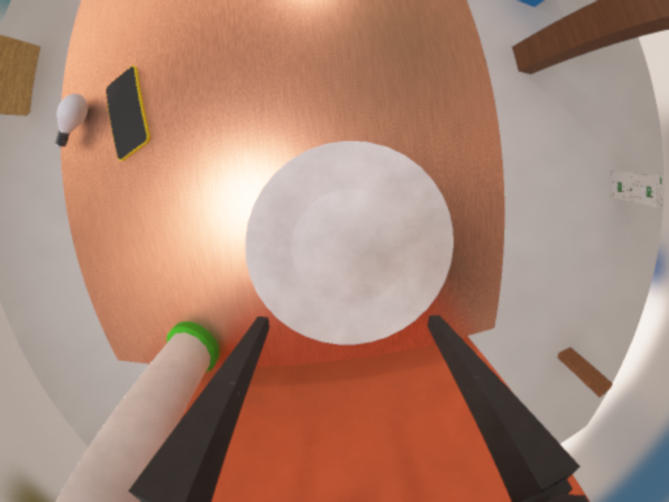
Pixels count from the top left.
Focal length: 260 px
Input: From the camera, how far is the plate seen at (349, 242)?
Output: 31.7 cm.
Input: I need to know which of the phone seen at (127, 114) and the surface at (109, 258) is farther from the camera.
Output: The surface at (109, 258).
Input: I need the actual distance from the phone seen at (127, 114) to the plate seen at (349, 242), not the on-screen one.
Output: 37.1 cm.
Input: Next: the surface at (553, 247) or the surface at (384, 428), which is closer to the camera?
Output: The surface at (384, 428).
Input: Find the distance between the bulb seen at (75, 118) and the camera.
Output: 21.6 cm.
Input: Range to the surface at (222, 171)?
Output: 29.2 cm.
